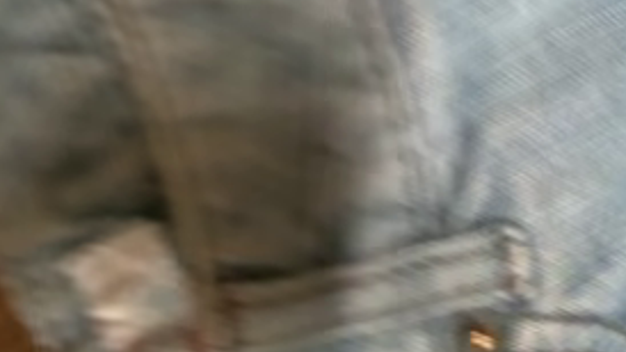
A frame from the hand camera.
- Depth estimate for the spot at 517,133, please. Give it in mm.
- 134 mm.
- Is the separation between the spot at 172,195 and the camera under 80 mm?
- No.
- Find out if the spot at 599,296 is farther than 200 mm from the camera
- No.
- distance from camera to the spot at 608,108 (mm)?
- 134 mm.
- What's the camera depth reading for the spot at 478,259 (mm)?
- 138 mm.
